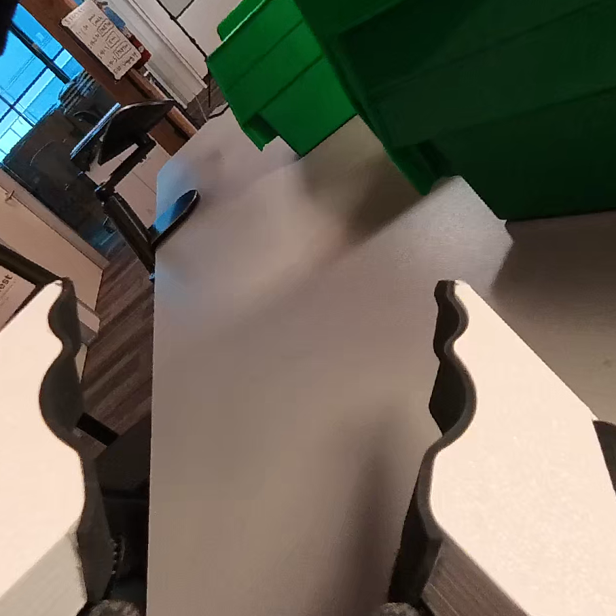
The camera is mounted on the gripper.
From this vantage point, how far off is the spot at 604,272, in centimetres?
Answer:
18.6 centimetres
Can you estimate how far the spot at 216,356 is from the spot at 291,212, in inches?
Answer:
4.8 inches
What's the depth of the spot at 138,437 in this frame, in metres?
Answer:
0.395 metres
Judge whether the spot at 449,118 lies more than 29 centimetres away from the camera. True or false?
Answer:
False
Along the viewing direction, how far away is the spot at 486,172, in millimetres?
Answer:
204 millimetres
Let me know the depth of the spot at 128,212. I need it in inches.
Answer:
24.5 inches
